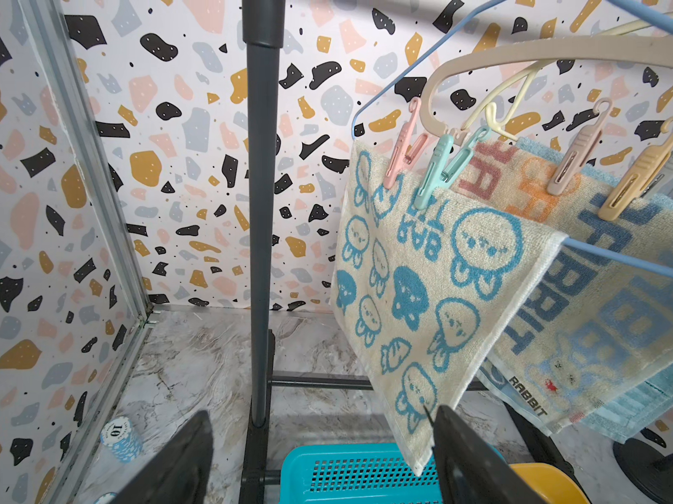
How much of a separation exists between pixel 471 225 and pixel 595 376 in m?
0.213

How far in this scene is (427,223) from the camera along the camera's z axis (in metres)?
0.241

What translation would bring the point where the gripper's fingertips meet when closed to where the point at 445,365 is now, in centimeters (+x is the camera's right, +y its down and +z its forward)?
(9.0, 3.1, 13.2)

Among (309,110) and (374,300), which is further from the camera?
(309,110)

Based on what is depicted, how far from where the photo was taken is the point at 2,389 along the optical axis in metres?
0.354

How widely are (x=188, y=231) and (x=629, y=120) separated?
0.887 m

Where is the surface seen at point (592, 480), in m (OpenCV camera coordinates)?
(0.487, 0.409, 0.551)

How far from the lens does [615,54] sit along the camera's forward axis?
22.0cm

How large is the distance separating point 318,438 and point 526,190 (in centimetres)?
49.7

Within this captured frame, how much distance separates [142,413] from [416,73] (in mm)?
737

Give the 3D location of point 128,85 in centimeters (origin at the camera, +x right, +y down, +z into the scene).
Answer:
(-32.7, -24.4, 43.2)

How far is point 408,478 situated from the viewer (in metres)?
0.462

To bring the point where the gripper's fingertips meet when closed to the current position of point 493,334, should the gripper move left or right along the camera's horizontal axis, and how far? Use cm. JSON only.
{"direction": "right", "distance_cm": 11.0}

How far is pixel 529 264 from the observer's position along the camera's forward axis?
17.2 centimetres

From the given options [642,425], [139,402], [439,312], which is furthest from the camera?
[139,402]

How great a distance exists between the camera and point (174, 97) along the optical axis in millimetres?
448

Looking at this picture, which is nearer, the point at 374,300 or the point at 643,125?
the point at 374,300

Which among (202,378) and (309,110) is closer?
(309,110)

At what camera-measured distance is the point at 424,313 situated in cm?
24.5

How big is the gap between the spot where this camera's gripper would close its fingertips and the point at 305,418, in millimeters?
516

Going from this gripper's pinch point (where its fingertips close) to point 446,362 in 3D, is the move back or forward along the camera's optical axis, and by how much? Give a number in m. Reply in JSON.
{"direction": "forward", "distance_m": 0.133}

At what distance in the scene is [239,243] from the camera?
61.3 cm

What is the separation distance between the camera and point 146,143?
48.0 cm

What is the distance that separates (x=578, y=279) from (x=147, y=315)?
0.787m

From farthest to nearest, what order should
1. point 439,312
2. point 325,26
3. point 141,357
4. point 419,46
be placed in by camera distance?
point 141,357, point 419,46, point 325,26, point 439,312

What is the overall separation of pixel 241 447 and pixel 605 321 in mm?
538

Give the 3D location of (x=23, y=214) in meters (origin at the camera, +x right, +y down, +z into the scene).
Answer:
(-0.438, -0.050, 0.372)
